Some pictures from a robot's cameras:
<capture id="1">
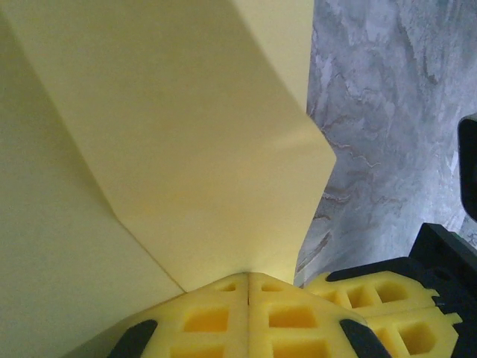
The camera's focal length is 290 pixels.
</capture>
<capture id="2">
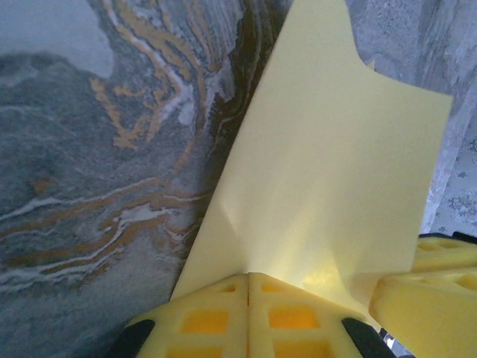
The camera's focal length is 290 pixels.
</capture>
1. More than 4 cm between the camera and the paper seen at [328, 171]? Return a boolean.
true
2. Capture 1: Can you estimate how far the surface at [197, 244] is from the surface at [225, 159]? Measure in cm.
The estimated distance from the surface at [197, 244] to the surface at [225, 159] is 2.2 cm.
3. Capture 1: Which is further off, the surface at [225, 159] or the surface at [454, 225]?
Comparing the surface at [454, 225] and the surface at [225, 159], the more distant object is the surface at [454, 225].
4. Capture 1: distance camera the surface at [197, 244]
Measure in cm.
The surface at [197, 244] is at a depth of 7.2 cm.
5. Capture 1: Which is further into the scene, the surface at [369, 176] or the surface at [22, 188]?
Of the surface at [369, 176] and the surface at [22, 188], the one with the larger depth is the surface at [369, 176].
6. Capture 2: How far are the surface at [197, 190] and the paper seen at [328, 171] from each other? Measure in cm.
Taking depth into account, the surface at [197, 190] and the paper seen at [328, 171] are 5.6 cm apart.
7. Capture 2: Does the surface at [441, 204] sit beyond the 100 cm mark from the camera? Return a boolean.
false
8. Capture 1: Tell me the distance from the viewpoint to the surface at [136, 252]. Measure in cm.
Measured from the camera, the surface at [136, 252] is 6.1 cm away.
